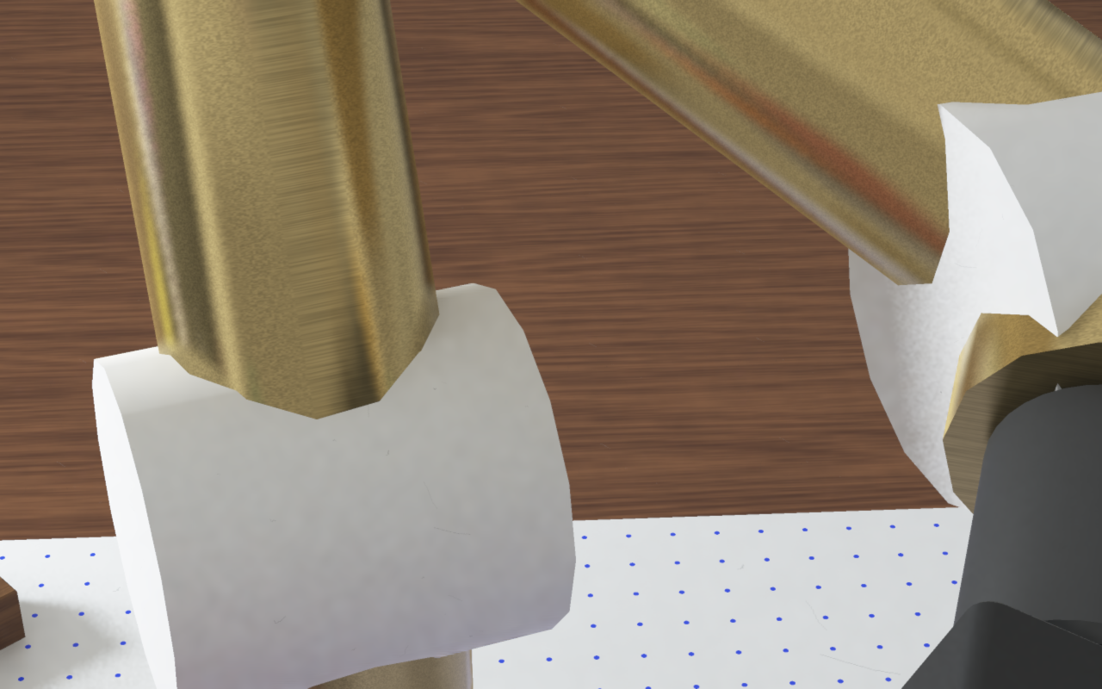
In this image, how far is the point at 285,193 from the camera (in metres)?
0.575

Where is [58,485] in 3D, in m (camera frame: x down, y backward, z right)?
(0.136, -2.119, -0.475)

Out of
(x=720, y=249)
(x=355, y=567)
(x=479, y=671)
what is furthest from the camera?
(x=720, y=249)

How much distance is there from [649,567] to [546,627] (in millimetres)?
231

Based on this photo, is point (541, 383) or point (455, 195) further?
point (455, 195)

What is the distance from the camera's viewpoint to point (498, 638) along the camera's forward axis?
0.633 meters

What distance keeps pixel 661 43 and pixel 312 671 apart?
197 millimetres

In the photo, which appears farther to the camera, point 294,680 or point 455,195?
point 455,195

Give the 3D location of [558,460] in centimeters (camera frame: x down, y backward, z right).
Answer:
(3.2, -59.9, 0.2)

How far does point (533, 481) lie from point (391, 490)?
39 mm

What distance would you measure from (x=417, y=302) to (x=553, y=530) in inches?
2.86

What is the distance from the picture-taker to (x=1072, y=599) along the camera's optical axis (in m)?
0.445

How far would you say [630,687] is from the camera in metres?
0.810

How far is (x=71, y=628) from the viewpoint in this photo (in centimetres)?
83.8

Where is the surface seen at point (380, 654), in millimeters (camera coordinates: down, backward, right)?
(85, -606, -47)

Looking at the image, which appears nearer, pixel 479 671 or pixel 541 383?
pixel 541 383

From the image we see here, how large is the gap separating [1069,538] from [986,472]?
43mm

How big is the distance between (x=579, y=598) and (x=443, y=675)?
0.214 meters

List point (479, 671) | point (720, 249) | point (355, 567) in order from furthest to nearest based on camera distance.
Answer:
point (720, 249)
point (479, 671)
point (355, 567)

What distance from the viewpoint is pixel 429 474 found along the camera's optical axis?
0.589 m

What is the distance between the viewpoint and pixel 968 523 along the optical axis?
88.9 cm

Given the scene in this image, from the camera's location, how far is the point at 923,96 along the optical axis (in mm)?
522

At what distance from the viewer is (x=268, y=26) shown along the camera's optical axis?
0.567m
